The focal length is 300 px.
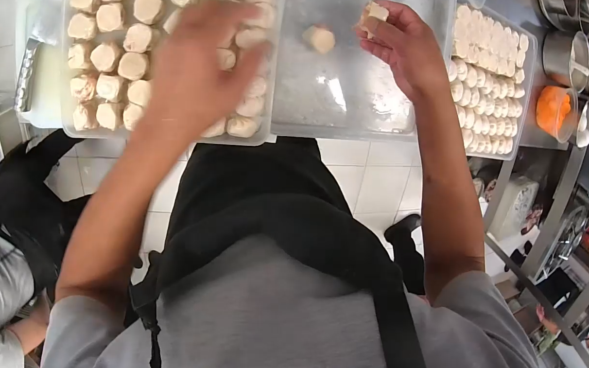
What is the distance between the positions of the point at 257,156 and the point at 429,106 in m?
0.456

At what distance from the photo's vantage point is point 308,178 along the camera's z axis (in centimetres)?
68.0

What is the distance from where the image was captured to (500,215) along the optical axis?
107.6 cm

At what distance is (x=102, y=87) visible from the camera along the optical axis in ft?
1.020

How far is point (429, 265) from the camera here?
38.1 cm

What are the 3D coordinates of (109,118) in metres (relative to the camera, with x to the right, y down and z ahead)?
(-0.244, -0.081, 0.335)

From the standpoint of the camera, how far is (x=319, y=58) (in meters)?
0.423

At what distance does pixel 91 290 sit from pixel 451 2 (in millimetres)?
655

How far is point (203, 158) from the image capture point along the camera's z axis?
2.308 ft

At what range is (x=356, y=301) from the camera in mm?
235

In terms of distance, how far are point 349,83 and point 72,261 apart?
0.468m

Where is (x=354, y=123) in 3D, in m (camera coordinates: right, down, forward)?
(0.103, -0.100, 0.492)

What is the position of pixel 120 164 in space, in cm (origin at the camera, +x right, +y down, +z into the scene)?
(-16.5, -1.5, 25.0)

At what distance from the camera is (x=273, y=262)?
0.264 metres

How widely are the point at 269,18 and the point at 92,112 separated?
0.274m

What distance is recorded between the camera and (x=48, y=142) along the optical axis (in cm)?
84.4
